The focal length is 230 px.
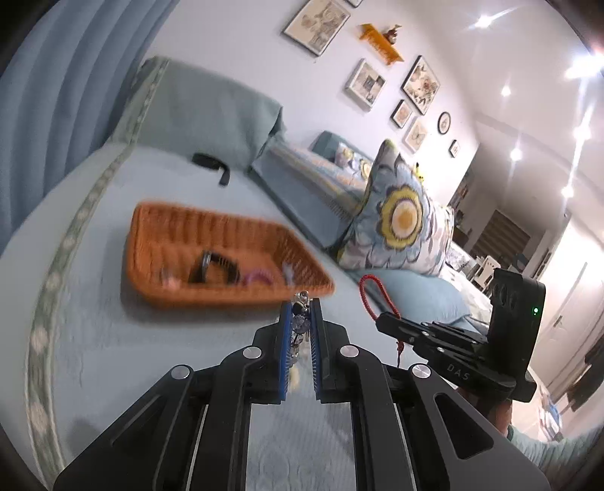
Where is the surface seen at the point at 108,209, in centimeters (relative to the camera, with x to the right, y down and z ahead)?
(-36.8, -7.7, 32.4)

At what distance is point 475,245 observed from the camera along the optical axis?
4.469m

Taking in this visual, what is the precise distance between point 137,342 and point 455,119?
323.5 cm

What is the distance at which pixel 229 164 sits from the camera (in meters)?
1.084

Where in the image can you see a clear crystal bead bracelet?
(299, 324)

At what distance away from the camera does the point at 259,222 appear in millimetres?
430

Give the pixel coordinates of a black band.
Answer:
(217,266)

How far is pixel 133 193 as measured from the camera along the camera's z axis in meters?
0.422

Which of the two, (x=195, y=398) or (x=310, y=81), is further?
(x=310, y=81)

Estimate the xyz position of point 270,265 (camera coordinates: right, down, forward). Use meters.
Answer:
(-0.057, 0.029, 0.421)

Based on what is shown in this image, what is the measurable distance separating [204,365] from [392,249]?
1.869 ft

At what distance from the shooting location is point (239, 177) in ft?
3.256

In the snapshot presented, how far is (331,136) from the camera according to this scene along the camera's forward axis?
1.424 metres

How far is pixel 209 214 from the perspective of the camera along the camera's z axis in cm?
36.3

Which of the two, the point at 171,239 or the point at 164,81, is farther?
the point at 164,81

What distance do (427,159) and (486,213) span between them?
3.602 m

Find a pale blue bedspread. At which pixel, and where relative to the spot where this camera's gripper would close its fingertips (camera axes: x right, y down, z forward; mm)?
(113, 321), offset (-205, 44, 52)

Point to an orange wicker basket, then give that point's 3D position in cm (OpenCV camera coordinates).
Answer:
(151, 241), at (-23.4, -1.4, 30.7)

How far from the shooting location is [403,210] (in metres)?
0.593

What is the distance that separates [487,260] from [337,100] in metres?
4.134

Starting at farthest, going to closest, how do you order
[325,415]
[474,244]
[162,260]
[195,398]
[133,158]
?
[474,244] > [133,158] > [162,260] > [325,415] > [195,398]
